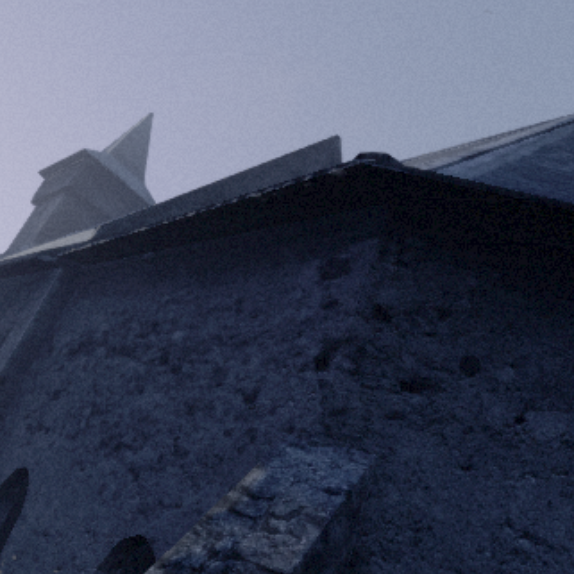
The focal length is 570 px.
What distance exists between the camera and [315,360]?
4575 mm

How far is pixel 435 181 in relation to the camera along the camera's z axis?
4304 millimetres

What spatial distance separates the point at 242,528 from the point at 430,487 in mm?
1403

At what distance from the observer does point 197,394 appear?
5.34m

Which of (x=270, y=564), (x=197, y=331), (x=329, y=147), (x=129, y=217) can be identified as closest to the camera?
(x=270, y=564)

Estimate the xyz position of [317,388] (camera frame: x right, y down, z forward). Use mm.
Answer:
(218, 773, 4398)

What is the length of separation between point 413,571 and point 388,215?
2713mm

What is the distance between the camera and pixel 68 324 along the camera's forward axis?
8.35m

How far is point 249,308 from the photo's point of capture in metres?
5.55

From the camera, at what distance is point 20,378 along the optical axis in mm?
8318

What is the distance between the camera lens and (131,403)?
6.01 m

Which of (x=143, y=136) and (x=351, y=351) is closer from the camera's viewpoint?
(x=351, y=351)

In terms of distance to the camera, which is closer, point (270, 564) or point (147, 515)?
point (270, 564)

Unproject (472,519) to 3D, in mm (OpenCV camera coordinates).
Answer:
(1206, 1525, 3899)

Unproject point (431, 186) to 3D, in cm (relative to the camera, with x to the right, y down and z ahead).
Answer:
(108, -76, 443)

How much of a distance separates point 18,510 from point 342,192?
545cm

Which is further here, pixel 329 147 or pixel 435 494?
pixel 329 147

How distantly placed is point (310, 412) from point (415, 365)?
860 mm

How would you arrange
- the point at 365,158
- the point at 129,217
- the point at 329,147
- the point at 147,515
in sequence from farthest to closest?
1. the point at 329,147
2. the point at 129,217
3. the point at 147,515
4. the point at 365,158

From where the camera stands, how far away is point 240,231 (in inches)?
251

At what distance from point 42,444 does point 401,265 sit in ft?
16.2

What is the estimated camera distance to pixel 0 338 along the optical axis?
29.5ft

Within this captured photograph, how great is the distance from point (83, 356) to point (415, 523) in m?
5.05
